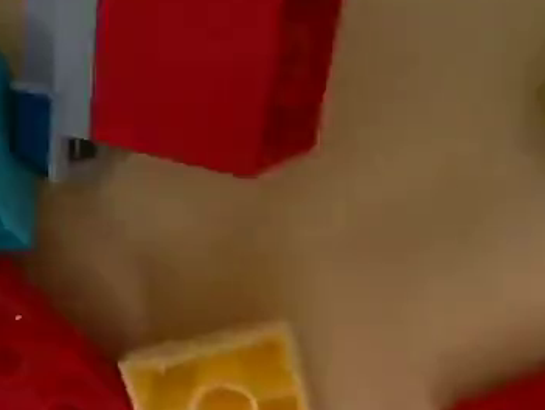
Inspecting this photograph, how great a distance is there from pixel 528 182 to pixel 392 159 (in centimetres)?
2.8

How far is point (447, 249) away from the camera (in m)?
0.130

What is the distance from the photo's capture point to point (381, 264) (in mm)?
130

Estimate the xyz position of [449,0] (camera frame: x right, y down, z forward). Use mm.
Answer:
(32, -37, 117)

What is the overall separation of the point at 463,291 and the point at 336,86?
5.2cm

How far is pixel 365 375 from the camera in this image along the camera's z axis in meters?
0.137

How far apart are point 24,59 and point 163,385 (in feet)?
0.210

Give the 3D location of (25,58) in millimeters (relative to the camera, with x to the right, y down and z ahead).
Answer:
(-43, -25, 103)

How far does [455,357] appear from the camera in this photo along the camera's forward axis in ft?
0.449

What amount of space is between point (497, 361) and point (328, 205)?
0.054 m

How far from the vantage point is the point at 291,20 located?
91 mm

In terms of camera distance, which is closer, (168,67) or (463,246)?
(168,67)

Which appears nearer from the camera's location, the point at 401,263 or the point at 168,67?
the point at 168,67

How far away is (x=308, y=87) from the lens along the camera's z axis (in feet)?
0.351

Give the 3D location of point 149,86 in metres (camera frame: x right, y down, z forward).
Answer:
(-0.019, -0.018, 0.095)

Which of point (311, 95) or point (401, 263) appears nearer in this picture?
point (311, 95)

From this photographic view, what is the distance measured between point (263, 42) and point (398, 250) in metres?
0.059

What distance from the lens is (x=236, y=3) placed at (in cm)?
8.8

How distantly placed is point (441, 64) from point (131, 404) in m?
0.089

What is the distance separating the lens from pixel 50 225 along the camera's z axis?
12.4cm

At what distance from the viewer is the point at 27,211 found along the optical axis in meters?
0.113
